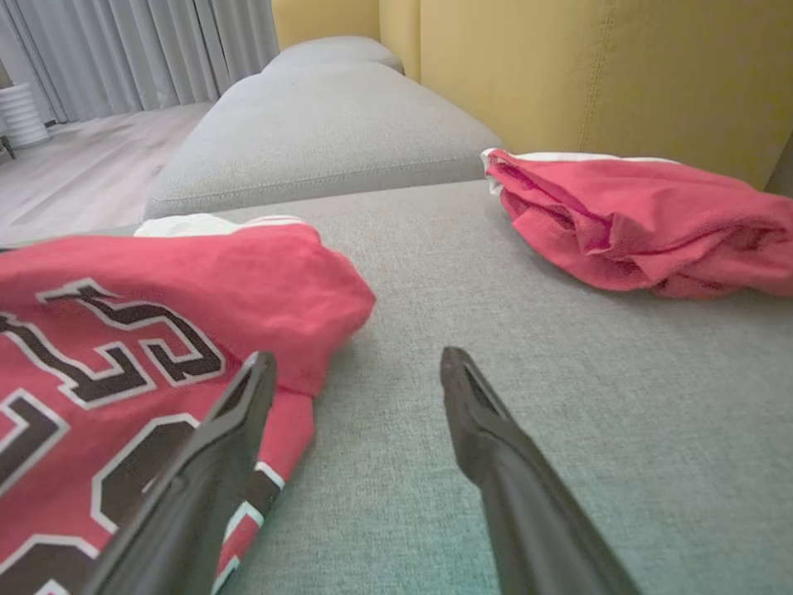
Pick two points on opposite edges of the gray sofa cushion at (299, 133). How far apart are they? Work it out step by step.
True span ≈ 47.6 cm
Edges: (179, 149), (467, 113)
Apparent span = sqrt((467 - 179)^2 + (149 - 113)^2) = 290 px
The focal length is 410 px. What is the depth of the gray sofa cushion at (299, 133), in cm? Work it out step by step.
Distance = focal length * true span / apparent span = 410 * 47.6 / 290 = 67.3 cm
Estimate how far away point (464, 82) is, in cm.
85.9
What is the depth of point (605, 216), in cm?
19.2
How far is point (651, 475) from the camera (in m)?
0.14
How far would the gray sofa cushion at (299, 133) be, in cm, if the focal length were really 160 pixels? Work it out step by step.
Distance = focal length * true span / apparent span = 160 * 47.6 / 290 = 26.3 cm
